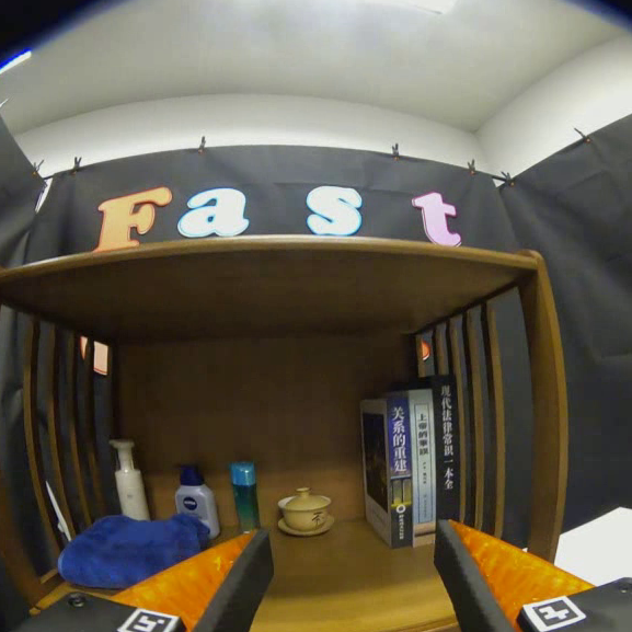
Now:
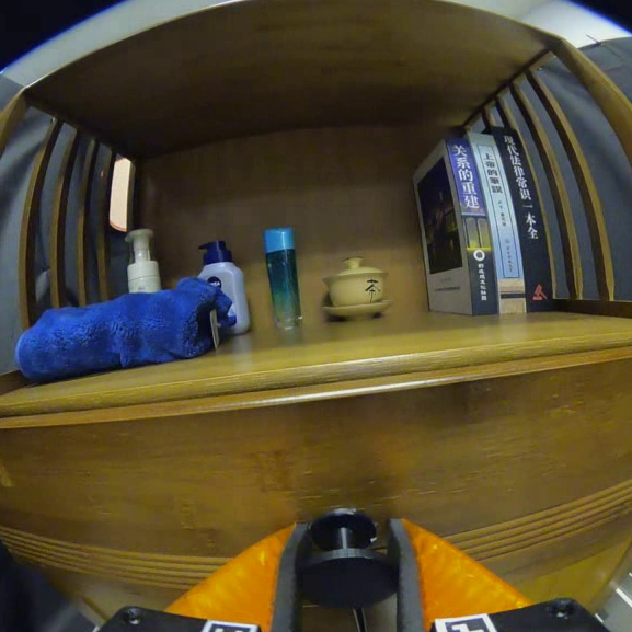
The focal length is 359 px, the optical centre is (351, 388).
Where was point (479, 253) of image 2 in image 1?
[400, 507]
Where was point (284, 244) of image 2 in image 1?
[247, 480]
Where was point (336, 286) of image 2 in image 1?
[289, 515]
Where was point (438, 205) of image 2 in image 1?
[376, 450]
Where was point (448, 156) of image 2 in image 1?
[387, 417]
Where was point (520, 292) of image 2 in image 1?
[431, 530]
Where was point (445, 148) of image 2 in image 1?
[385, 407]
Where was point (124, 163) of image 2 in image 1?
[101, 350]
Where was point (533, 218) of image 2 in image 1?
[451, 471]
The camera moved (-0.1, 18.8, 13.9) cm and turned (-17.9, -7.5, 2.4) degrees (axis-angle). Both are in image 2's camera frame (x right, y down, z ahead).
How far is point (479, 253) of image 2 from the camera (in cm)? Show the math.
Same point in image 1: (400, 507)
Lens distortion: too large to triangulate
Estimated depth ≈ 32.7 cm
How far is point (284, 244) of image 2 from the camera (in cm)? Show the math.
Same point in image 1: (247, 480)
Lens distortion: too large to triangulate
Estimated depth ≈ 38.8 cm
